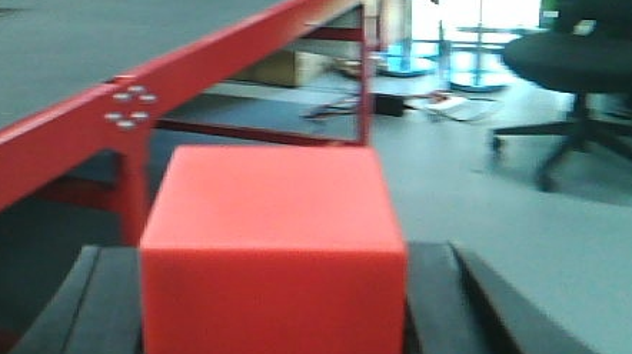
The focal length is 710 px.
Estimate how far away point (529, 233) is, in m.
2.145
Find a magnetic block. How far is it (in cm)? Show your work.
Location: (275, 259)
Opposite edges: (143, 301), (403, 304)
Size in pixels = √((403 − 143)² + (304 − 301)²) = 260 px
Physical size ≈ 3.3 cm
Distance from the camera = focal length × physical size ÷ size in pixels = 710 × 3.3 ÷ 260 = 9.0 cm
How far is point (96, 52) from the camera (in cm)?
138.8
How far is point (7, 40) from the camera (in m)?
1.529
